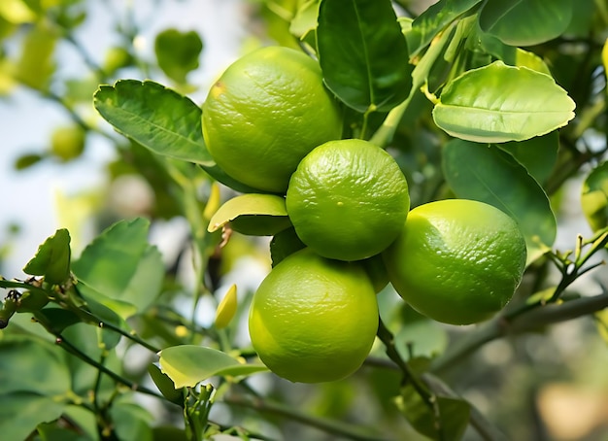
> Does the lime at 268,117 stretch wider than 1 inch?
yes
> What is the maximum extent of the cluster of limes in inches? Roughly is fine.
A ruler laid along the cluster of limes would read about 5 inches.
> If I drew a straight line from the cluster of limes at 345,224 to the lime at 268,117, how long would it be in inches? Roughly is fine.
A string stretched from the cluster of limes at 345,224 to the lime at 268,117 would measure 2 inches.
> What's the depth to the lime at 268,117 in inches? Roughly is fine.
In camera coordinates, the lime at 268,117 has a depth of 15 inches.
